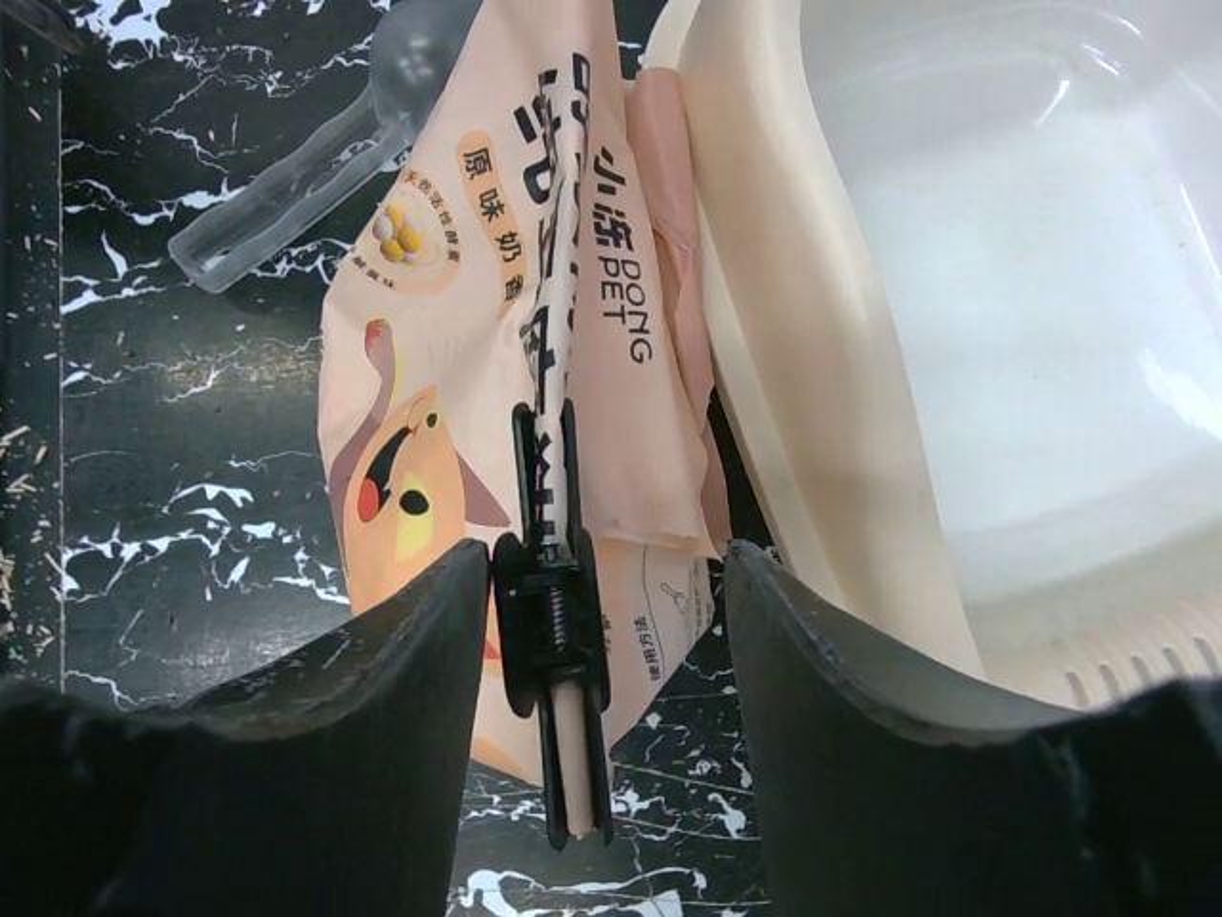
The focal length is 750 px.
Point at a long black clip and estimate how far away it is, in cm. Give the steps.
Position in the image: (548, 612)
Edges: (500, 631), (603, 619)
Span in the image = sqrt((603 - 500)^2 + (631 - 619)^2) = 104 px
Real span: about 2.2 cm
Distance = focal length * real span / span in the image = 750 * 2.2 / 104 = 15.9 cm
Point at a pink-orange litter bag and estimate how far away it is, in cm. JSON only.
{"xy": [510, 218], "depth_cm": 20.4}
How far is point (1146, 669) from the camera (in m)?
0.254
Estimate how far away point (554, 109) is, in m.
0.180
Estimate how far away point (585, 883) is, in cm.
32.3
